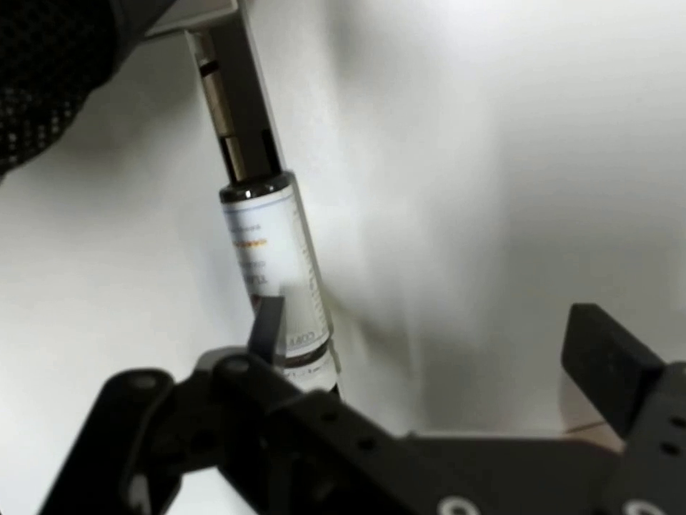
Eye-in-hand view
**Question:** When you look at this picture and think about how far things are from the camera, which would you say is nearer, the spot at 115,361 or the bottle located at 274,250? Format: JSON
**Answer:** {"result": "bottle located at 274,250"}

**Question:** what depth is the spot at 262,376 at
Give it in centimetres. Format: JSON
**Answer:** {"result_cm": 11.2}

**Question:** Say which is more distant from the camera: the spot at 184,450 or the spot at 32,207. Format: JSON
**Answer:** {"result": "spot at 32,207"}

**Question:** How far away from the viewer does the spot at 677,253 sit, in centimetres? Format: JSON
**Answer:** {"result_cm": 17.1}

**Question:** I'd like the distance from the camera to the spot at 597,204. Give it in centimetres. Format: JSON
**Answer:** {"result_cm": 16.9}

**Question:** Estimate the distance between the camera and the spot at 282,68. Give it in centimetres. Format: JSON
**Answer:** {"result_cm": 16.5}

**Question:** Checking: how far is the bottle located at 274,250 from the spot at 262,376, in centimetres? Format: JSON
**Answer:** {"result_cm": 6.2}

